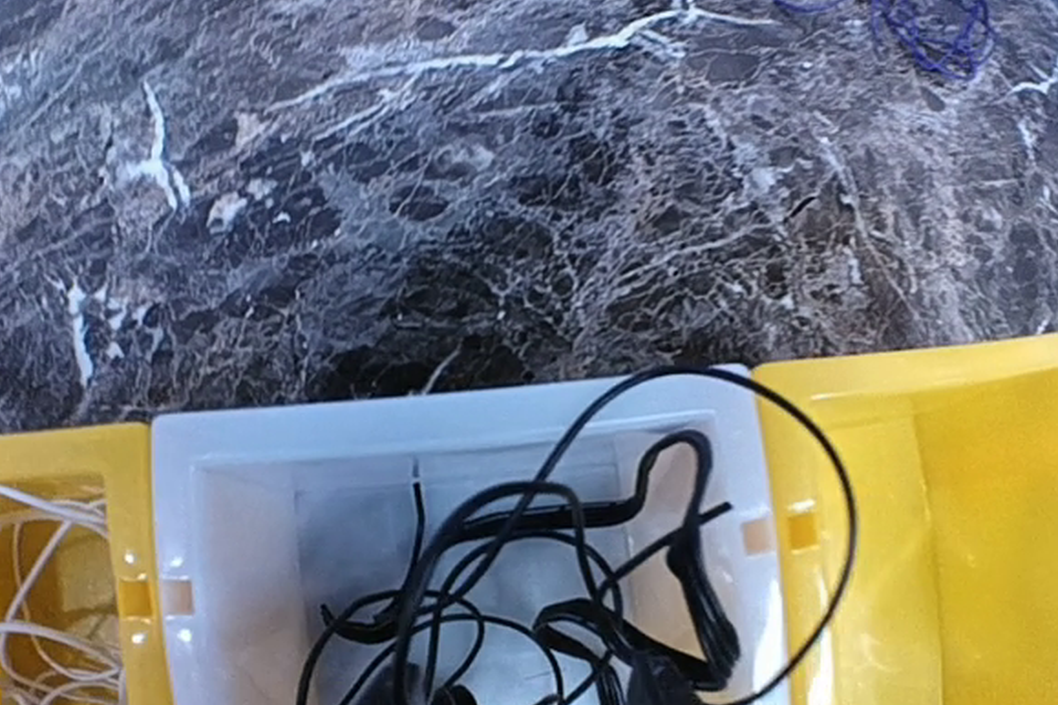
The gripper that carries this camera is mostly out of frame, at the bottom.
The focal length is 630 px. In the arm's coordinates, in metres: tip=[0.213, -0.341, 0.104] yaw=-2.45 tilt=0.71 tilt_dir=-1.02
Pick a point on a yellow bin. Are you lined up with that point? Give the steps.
Yellow bin: at (956, 680)
Spot straight below the gripper: (492, 624)
Offset right in the image: about 0.169 m
Offset up in the image: about -0.042 m
Image right, in the arm's axes = (cos(yaw), sin(yaw)) = (cos(-2.45), sin(-2.45)) = (-0.770, -0.638)
Image up, in the arm's axes = (-sin(yaw), cos(yaw)) = (0.638, -0.770)
Move = offset right * image right + offset up * image up = 0.169 * (-0.770, -0.638) + (-0.042) * (0.638, -0.770) = (-0.157, -0.075) m
New position = tip + move = (0.213, -0.341) + (-0.157, -0.075) = (0.056, -0.416) m
Length of the move = sqrt((-0.157)^2 + (-0.075)^2) = 0.174 m
Lined up (within 0.02 m)? 0.174 >= 0.02, so no
